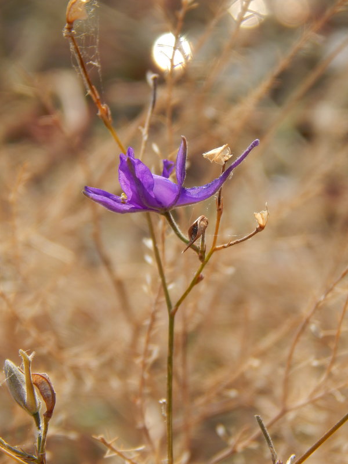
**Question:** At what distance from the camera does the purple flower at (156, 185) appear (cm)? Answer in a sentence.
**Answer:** Relative to the camera, the purple flower at (156, 185) sits at a depth of 12.3 cm.

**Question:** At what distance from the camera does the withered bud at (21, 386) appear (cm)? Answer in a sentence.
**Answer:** Relative to the camera, the withered bud at (21, 386) sits at a depth of 12.6 cm.

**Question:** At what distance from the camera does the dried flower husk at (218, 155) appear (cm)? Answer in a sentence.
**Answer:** Relative to the camera, the dried flower husk at (218, 155) sits at a depth of 11.9 cm.

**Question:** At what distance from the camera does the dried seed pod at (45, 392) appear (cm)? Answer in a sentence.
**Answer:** Relative to the camera, the dried seed pod at (45, 392) sits at a depth of 12.5 cm.

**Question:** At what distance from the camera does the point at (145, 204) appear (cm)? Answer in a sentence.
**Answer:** Relative to the camera, the point at (145, 204) sits at a depth of 12.3 cm.

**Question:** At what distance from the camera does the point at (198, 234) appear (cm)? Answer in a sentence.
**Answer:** Relative to the camera, the point at (198, 234) sits at a depth of 12.3 cm.

